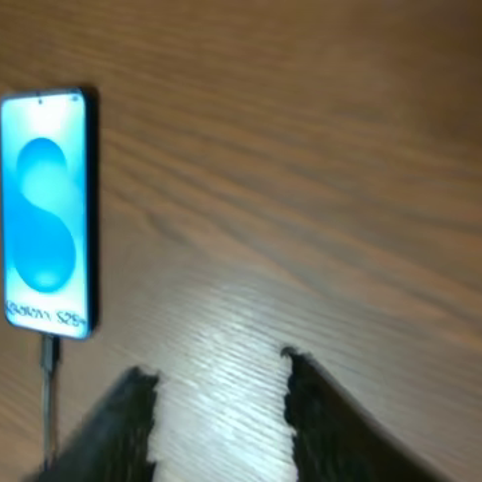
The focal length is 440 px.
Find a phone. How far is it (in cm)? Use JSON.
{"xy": [47, 119], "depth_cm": 27.5}
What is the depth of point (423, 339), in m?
0.211
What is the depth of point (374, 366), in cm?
22.2
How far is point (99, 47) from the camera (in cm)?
26.5
